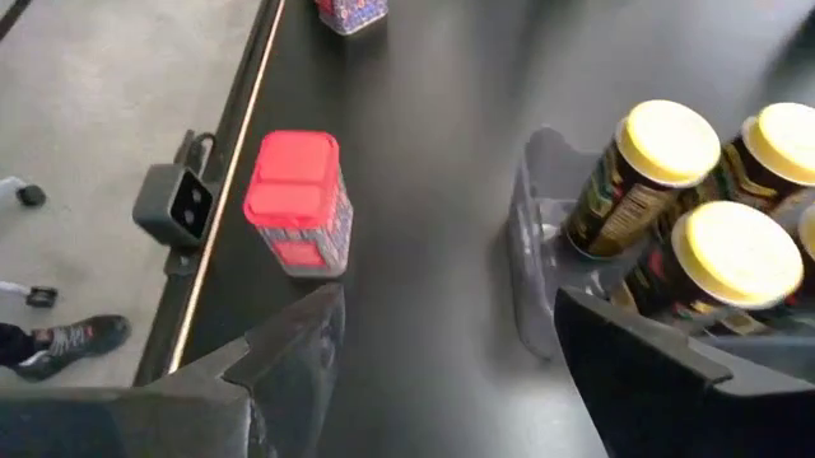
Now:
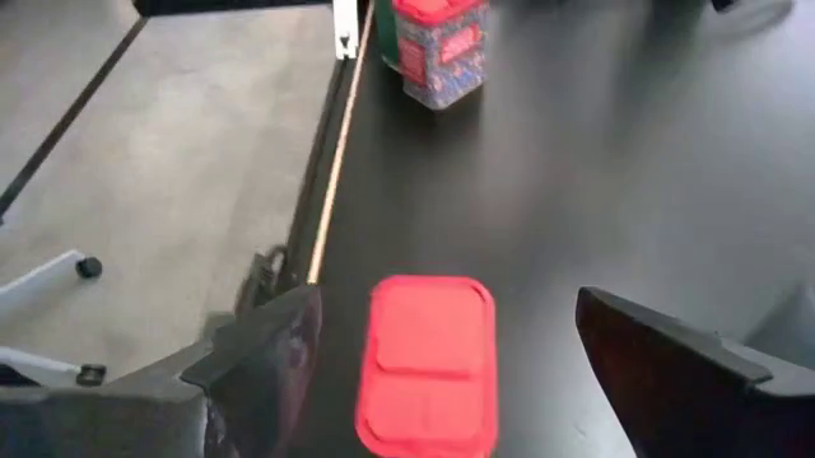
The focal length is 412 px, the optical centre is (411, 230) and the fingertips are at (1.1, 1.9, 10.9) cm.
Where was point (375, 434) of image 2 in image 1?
[253, 211]
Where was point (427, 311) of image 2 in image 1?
[295, 149]
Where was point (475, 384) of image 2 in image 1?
[318, 187]
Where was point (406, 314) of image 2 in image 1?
[282, 150]
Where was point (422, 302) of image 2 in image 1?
[292, 144]
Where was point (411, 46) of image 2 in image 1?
out of view
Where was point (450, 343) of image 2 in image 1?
[306, 166]
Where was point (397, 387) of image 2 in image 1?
[271, 188]
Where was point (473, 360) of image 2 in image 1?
[318, 174]
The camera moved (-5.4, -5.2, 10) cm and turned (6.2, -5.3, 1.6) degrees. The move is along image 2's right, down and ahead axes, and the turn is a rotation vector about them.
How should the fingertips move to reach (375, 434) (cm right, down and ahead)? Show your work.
Same point in image 1: (253, 211)
Lens distortion: small
Corrected for the turn = (253, 211) rotated by (-6.2, 5.3, -1.6) degrees = (295, 259)
Parallax in y = 259 − 434 = -175 px
Pixels from centre = 259 − 230 = 29 px
Depth = (focal length × move down − pixels from centre × move ahead) ÷ parallax = (412 × (-5.2) − 29 × 10) ÷ (-175) = (-2142.4 − 290) ÷ (-175) = -2432.4 ÷ (-175) = 13.9 cm
Right of the camera = (x − centre x) × depth ÷ focal length = (375 − 411) × 13.9 ÷ 412 = -1.2 cm
Down from the camera = (y − centre y) × depth ÷ focal length = (434 − 230) × 13.9 ÷ 412 = 6.9 cm
From the fingertips = (right, down, depth) − fingertips = (-1.2, 6.9, 13.9) − (1.1, 1.9, 10.9) = (-2.3, 5.0, 3.0) cm
Between the fingers? no
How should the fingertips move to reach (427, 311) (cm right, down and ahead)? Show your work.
Same point in image 1: (295, 149)
Lens distortion: small
Corrected for the turn = (295, 149) rotated by (-6.2, 5.3, -1.6) degrees = (335, 198)
Parallax in y = 198 − 311 = -113 px
Pixels from centre = 198 − 230 = -32 px
Depth = (focal length × move down − pixels from centre × move ahead) ÷ parallax = (412 × (-5.2) − (-32) × 10) ÷ (-113) = (-2142.4 − (-320)) ÷ (-113) = -1822.4 ÷ (-113) = 16.1 cm
Right of the camera = (x − centre x) × depth ÷ focal length = (427 − 411) × 16.1 ÷ 412 = 0.6 cm
Down from the camera = (y − centre y) × depth ÷ focal length = (311 − 230) × 16.1 ÷ 412 = 3.2 cm
From the fingertips = (right, down, depth) − fingertips = (0.6, 3.2, 16.1) − (1.1, 1.9, 10.9) = (-0.5, 1.3, 5.2) cm
Between the fingers? no
